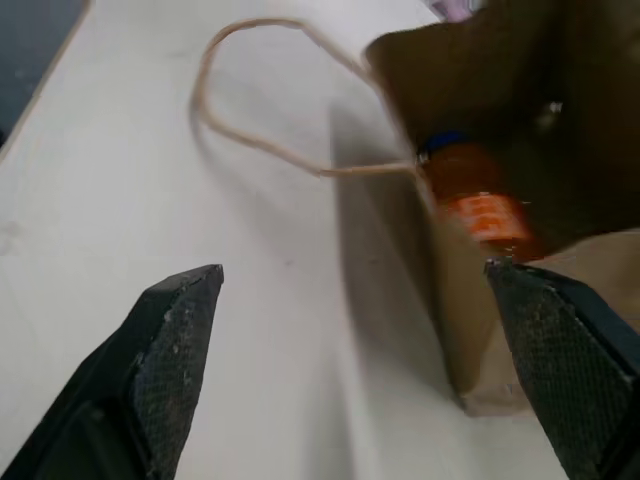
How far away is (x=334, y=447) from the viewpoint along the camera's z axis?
148 mm

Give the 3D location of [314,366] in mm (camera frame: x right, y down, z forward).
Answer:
(1, 53, 162)

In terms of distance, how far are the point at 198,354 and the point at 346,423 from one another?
97mm

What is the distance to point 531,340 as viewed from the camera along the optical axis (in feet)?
0.264

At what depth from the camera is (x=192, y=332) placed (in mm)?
80

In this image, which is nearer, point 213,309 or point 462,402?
point 213,309

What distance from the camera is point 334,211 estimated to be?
0.220 meters

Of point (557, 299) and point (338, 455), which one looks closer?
point (557, 299)

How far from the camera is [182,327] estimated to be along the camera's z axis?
74 mm

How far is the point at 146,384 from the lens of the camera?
6.0cm

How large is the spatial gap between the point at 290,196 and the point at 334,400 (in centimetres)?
10.4

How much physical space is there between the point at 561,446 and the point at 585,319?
0.025 meters

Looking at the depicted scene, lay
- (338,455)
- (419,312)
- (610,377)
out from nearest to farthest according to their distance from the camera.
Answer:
(610,377) < (338,455) < (419,312)

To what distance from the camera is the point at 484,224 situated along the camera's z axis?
0.225 meters

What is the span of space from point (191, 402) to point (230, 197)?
0.131 meters

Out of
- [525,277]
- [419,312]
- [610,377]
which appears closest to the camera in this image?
[610,377]

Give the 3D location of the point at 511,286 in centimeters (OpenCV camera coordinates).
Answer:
(4.5, 1.1, 9.0)

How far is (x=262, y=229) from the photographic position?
194 mm

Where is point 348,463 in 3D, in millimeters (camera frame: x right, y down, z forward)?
(13, 85, 146)

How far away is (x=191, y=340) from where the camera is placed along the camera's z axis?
7.9cm

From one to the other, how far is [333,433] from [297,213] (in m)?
0.105

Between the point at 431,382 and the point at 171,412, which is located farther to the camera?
the point at 431,382

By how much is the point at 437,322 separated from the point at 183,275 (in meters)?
0.166
